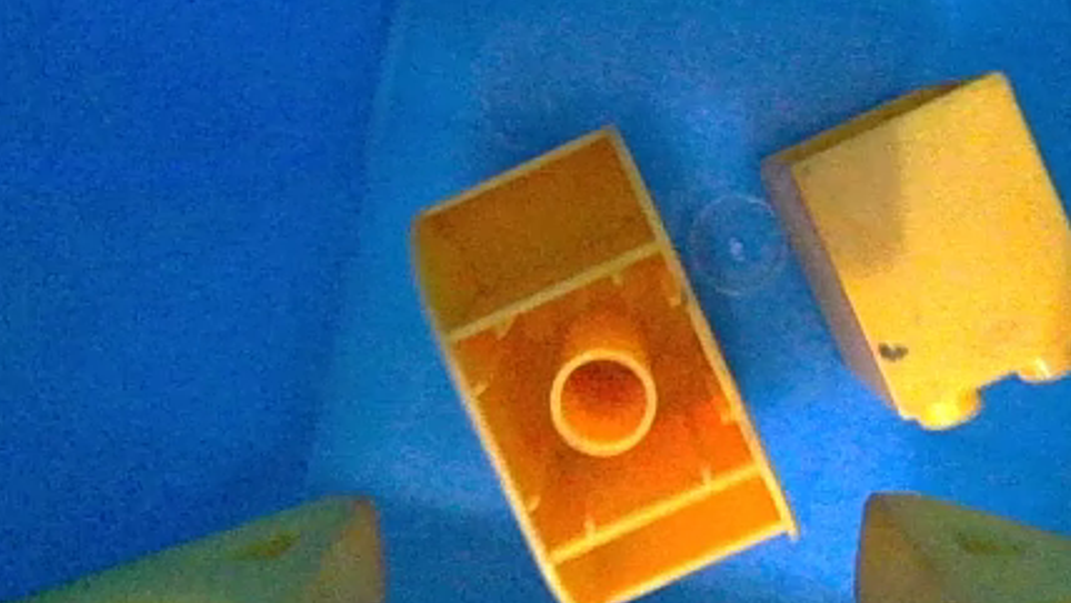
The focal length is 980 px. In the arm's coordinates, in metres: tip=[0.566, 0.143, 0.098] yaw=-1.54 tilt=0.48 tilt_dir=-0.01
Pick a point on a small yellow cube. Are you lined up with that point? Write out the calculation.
Small yellow cube: pixel (927, 221)
Where the gripper would land: (613, 458)
Error right in the picture: about 0.043 m
Error up in the picture: about 0.030 m
Picture right, in the arm's axes = (cos(yaw), sin(yaw)) = (cos(-1.54), sin(-1.54)) = (0.031, -1.000)
Picture up, in the arm's axes = (-sin(yaw), cos(yaw)) = (1.000, 0.031)
Move = error right * picture right + error up * picture up = 0.043 * (0.031, -1.000) + 0.030 * (1.000, 0.031) = (0.031, -0.042) m
Goal = tip + move = (0.566, 0.143) + (0.031, -0.042) = (0.597, 0.101) m
Length of the move = sqrt(0.031^2 + (-0.042)^2) = 0.052 m
Lined up (within 0.02 m)? 0.052 >= 0.02, so no
